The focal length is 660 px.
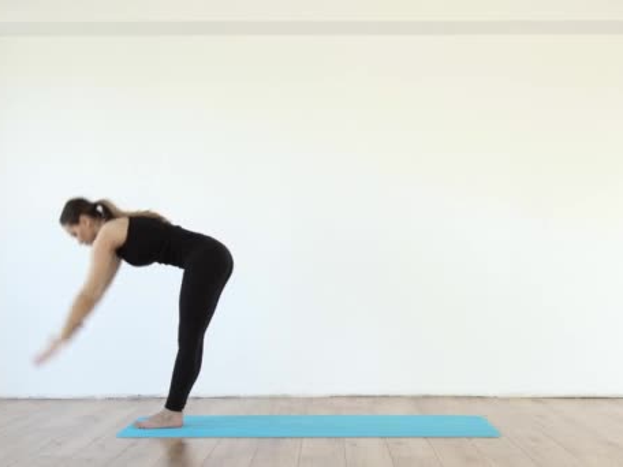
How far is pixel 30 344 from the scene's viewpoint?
161 inches

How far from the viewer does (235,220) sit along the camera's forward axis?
411 centimetres

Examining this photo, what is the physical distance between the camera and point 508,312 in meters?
4.04

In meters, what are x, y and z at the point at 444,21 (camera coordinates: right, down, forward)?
(0.79, -1.25, 3.92)

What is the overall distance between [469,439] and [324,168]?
1929 mm

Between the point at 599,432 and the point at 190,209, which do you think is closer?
the point at 599,432

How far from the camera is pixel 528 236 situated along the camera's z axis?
4087mm

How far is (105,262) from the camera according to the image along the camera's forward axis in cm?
268

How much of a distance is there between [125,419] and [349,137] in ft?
6.86

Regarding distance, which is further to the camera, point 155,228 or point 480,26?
point 480,26

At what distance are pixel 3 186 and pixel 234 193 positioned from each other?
145 centimetres

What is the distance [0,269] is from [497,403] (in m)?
3.09

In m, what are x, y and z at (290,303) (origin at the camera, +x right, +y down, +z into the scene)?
(-0.13, 0.43, 4.07)

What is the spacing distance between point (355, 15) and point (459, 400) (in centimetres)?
233

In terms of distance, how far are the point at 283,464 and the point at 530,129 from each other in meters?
2.72

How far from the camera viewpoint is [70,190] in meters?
4.15

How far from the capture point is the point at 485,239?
13.4 ft

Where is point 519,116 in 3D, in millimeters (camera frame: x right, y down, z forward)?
(1295, -726, 4130)

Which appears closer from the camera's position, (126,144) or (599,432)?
(599,432)

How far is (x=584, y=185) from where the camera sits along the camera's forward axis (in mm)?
4102

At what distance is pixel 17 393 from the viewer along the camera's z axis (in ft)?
13.2
